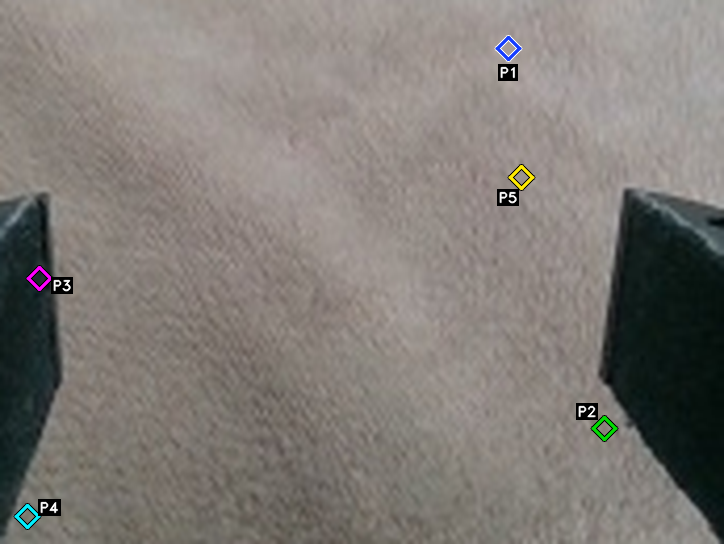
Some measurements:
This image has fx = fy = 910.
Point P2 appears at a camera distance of 17.7 cm.
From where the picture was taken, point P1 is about 21.9 cm away.
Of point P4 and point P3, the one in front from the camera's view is point P3.
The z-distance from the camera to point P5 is 20.2 cm.
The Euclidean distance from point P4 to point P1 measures 14.8 cm.
